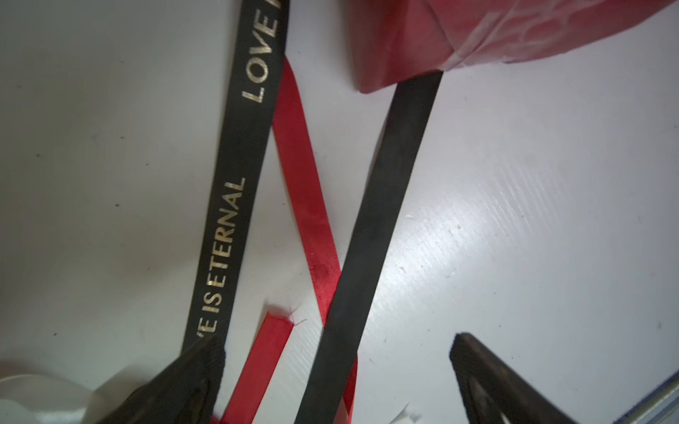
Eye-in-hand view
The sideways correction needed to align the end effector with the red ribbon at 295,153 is 0.025 meters to the left.
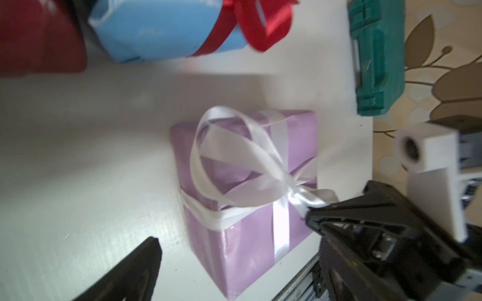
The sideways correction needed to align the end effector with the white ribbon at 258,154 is 0.013 meters to the right.
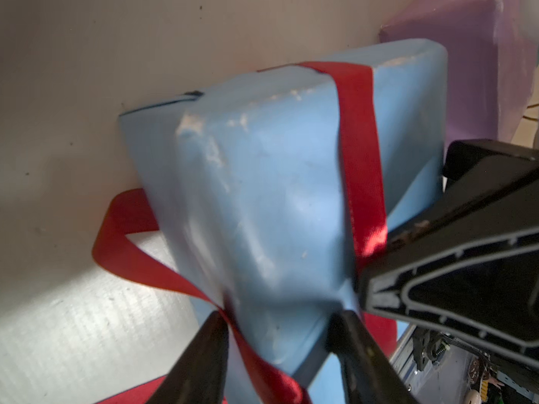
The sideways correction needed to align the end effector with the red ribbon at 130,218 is 0.068 meters to the left.
